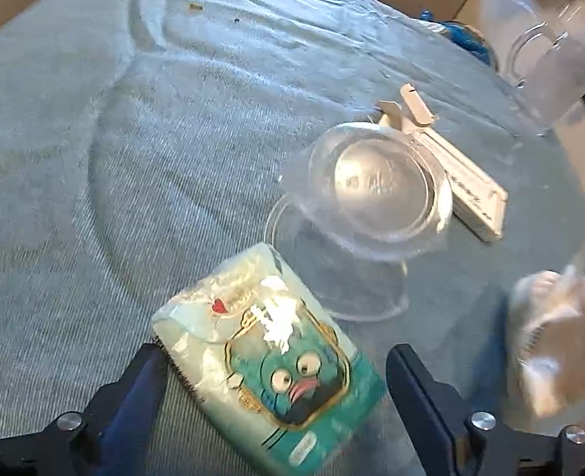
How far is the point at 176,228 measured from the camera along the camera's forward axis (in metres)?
0.142

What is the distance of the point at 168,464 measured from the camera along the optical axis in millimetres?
96

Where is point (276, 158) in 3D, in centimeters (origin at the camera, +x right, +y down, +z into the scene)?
(-0.8, -4.2, 18.3)

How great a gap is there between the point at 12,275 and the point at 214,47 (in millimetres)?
195

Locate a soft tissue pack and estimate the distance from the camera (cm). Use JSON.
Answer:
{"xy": [268, 360], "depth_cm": 11.0}

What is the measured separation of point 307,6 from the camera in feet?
1.038

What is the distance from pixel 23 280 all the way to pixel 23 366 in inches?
1.34

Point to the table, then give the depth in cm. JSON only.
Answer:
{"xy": [23, 218], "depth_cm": 11.7}

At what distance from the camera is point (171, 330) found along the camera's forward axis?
0.349ft

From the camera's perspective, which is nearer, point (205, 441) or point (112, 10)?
point (205, 441)

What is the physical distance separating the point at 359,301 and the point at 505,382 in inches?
4.39

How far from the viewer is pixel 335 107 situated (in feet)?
0.745

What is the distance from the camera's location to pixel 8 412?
81mm

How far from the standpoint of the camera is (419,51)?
14.13 inches

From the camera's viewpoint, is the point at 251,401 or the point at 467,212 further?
the point at 467,212

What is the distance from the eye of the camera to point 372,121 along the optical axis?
0.234 meters

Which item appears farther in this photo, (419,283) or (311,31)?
(311,31)

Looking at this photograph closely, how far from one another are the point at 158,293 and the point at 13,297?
0.199 feet

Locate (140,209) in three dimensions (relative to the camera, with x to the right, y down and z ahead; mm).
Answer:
(-65, -13, 141)

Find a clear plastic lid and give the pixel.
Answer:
[365,195]
